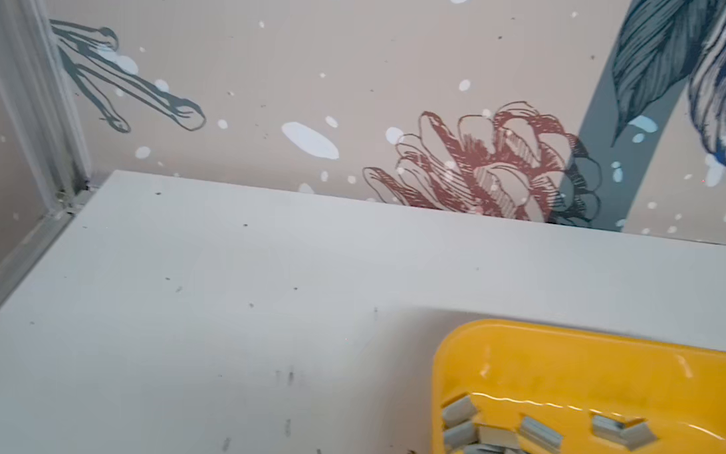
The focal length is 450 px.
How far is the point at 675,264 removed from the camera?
1.539 ft

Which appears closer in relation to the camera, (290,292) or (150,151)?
(290,292)

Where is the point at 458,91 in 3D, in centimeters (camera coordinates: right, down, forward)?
(9.4, -12.6, 45.2)

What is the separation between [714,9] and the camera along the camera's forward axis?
40.6cm

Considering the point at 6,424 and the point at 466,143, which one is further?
the point at 466,143

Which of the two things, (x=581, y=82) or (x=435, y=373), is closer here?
(x=435, y=373)

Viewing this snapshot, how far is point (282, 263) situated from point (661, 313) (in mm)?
348

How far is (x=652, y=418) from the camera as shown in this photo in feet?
1.076

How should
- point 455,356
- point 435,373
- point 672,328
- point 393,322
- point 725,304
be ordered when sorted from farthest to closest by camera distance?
point 725,304, point 672,328, point 393,322, point 455,356, point 435,373

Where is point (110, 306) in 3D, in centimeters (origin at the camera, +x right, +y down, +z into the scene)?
(-20.3, 6.0, 35.3)

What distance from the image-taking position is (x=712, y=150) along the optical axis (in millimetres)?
480

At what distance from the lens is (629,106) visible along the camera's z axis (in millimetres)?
458

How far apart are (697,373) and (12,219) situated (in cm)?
60.0

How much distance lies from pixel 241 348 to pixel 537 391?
22.1 cm

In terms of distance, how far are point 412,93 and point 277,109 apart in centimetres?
13.9

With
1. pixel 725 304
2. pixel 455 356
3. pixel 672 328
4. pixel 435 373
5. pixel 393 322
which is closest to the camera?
pixel 435 373

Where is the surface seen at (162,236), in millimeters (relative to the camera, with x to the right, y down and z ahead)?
(-190, 8, 418)

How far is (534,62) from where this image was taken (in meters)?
0.436

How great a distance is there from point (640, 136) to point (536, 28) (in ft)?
0.530

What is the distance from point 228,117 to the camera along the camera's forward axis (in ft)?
1.542

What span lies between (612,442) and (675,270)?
227 mm

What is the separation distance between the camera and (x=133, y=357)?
0.323 metres

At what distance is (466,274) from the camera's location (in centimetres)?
42.5
